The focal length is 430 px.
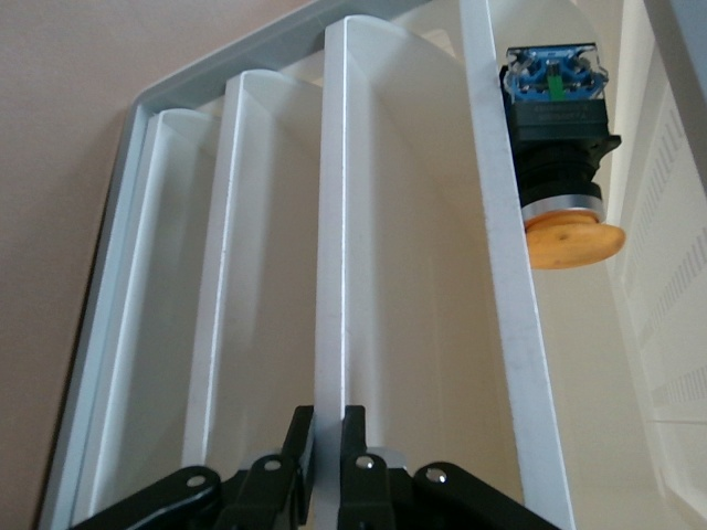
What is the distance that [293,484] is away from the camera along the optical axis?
0.114m

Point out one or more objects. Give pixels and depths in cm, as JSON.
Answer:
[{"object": "orange-capped switch", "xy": [559, 166], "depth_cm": 14.5}]

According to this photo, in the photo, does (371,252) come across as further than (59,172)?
No

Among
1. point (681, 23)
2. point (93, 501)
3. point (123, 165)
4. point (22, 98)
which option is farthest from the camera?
point (123, 165)

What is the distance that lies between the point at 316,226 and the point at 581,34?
0.167m

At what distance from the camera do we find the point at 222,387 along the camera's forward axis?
18.7 cm

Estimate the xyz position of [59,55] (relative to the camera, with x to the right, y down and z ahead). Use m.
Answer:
(-0.164, -0.118, 0.235)

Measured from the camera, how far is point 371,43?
8.42 inches

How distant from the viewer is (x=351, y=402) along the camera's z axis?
0.530ft

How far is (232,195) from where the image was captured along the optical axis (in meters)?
0.209

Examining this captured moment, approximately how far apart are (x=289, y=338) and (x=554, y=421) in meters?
0.140

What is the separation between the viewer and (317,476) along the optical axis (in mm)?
143

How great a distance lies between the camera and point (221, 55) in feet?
0.775

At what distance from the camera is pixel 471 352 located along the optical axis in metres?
0.310

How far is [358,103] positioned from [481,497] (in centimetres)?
18.2

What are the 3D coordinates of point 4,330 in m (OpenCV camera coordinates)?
(-0.159, 0.028, 0.192)

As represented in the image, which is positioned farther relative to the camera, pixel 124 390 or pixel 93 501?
pixel 124 390

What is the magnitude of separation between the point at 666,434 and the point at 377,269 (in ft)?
0.942
